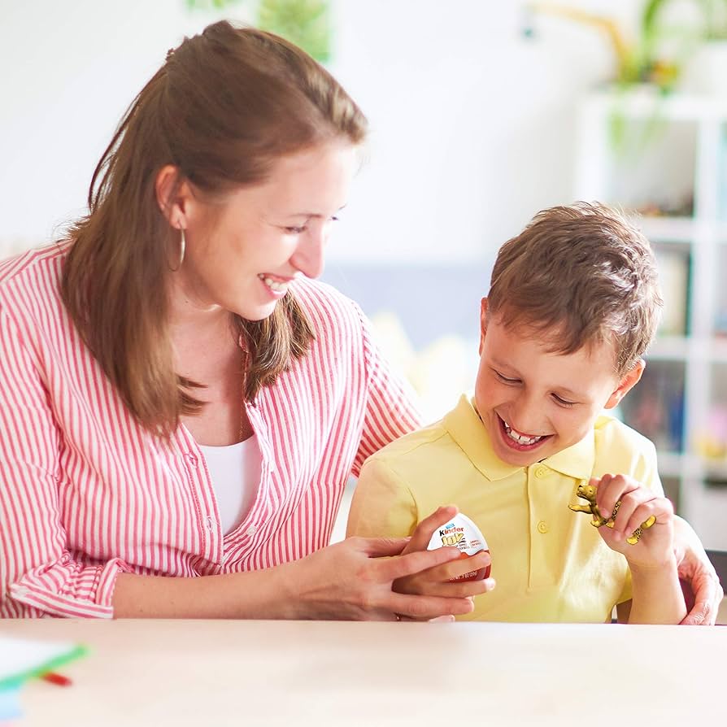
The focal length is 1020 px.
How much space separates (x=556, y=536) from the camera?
50.9 inches

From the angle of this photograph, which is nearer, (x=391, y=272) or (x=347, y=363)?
(x=347, y=363)

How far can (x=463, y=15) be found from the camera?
4.17 m

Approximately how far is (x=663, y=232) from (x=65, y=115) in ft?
8.19

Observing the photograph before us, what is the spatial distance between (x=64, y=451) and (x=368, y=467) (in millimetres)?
376

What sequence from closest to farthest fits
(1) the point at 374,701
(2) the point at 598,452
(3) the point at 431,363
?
(1) the point at 374,701, (2) the point at 598,452, (3) the point at 431,363

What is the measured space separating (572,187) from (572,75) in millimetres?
460

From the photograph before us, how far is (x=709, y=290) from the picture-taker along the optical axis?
3.90 metres

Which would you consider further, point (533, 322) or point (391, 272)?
point (391, 272)

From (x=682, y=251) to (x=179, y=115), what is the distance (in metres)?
3.21

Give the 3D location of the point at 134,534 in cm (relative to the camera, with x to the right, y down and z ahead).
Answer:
(-28, 21, 126)

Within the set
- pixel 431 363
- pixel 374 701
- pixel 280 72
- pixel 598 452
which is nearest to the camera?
pixel 374 701

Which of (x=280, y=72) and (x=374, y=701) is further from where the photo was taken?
(x=280, y=72)

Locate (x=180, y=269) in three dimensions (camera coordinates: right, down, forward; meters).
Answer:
(-0.23, -0.12, 1.27)

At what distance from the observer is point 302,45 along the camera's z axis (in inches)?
165

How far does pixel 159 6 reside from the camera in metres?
4.23

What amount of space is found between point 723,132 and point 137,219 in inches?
125

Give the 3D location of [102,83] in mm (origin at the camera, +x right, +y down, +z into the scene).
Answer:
(-1091, -1173, 4262)

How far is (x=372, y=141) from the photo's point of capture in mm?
1252

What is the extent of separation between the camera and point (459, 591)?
112 centimetres

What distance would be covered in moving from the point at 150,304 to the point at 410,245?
3.15m

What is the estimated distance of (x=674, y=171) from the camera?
415 cm

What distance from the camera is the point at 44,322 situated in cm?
122
